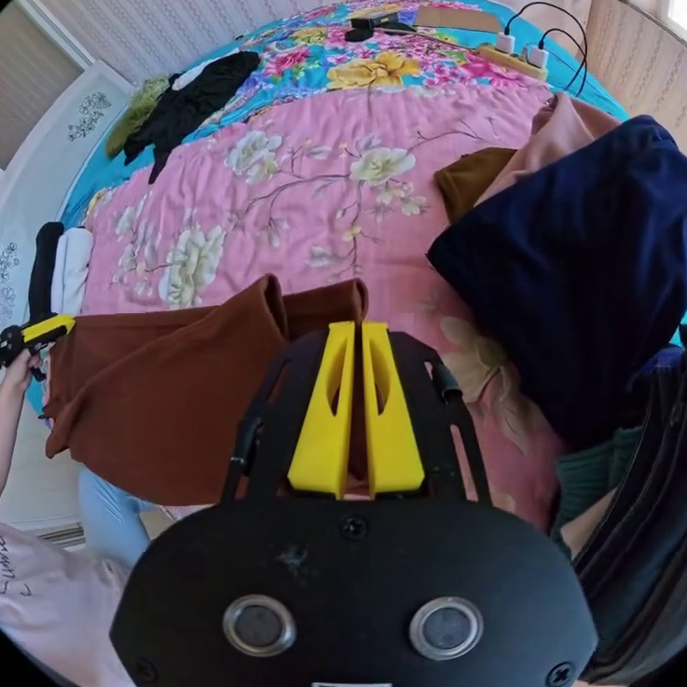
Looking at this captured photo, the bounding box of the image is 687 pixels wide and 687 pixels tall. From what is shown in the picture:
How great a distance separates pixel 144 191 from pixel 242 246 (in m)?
0.413

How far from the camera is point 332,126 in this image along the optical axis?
0.325 meters

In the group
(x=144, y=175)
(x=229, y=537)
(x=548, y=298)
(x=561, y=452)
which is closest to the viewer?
(x=229, y=537)

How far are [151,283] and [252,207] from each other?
0.241 metres

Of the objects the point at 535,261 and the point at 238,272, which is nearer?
the point at 535,261

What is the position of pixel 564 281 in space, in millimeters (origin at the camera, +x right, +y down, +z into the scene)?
(158, -41, 140)

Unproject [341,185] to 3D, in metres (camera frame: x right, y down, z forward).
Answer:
(-0.004, -0.204, 0.299)

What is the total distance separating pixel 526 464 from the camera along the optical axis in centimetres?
20.2

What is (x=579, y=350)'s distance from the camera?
0.452 feet

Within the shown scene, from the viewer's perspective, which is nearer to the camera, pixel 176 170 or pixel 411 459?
pixel 411 459

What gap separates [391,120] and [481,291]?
0.324 m

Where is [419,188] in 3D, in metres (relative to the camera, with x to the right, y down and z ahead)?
(0.092, -0.187, 0.271)

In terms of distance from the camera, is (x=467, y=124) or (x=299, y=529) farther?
(x=467, y=124)

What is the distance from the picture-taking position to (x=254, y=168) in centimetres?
34.4

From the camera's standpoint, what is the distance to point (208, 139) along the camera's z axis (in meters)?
0.416

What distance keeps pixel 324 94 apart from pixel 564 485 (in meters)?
0.675

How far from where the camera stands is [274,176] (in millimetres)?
328

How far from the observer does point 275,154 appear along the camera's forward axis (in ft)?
1.103

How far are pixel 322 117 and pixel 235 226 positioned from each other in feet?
0.795

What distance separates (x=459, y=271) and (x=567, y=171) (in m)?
0.125

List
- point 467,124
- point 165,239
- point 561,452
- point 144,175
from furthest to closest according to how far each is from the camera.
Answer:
point 144,175 → point 165,239 → point 467,124 → point 561,452

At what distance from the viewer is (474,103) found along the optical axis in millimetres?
271

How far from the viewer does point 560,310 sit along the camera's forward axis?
0.472ft
